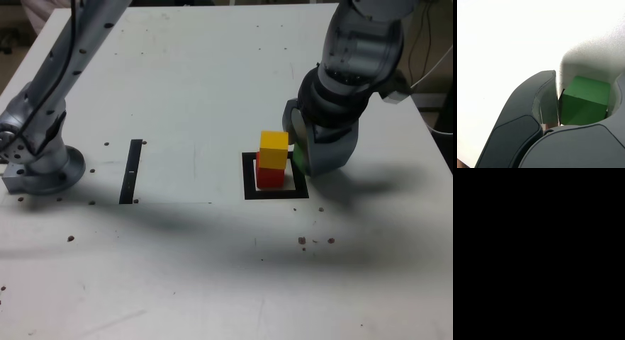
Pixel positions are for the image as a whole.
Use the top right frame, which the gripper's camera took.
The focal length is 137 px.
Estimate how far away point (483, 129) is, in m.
0.323
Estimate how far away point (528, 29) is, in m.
0.153
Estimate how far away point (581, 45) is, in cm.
13.8
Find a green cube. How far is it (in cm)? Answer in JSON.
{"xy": [585, 100], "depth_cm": 11.4}
